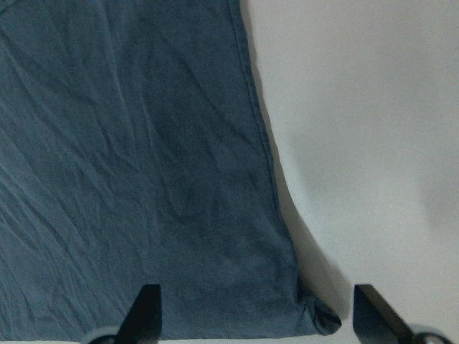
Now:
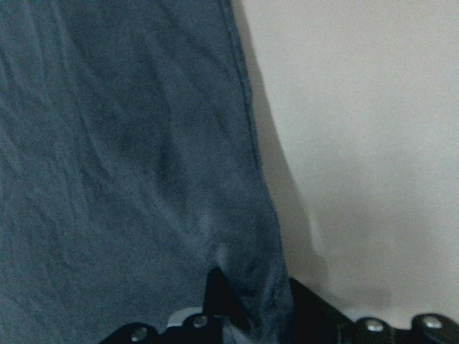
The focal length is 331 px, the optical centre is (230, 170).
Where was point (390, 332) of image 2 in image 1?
on the gripper
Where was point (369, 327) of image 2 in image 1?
on the gripper
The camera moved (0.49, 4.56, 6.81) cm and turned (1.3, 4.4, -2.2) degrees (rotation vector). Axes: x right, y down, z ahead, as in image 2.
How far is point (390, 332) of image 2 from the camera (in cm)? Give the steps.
Match in image 1: it moves with the camera, so can't triangulate
Depth ≈ 9.3 cm
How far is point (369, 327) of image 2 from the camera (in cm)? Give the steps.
Match in image 1: it moves with the camera, so can't triangulate
Depth ≈ 9.6 cm
